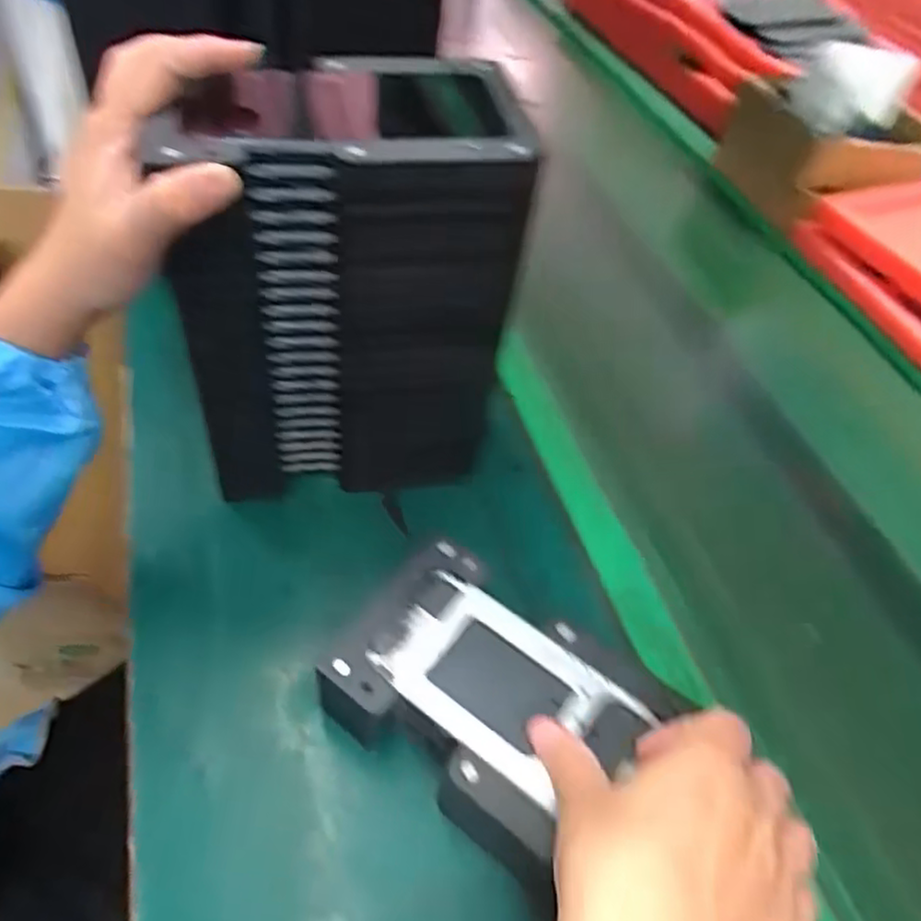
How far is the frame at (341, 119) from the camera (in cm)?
34.4
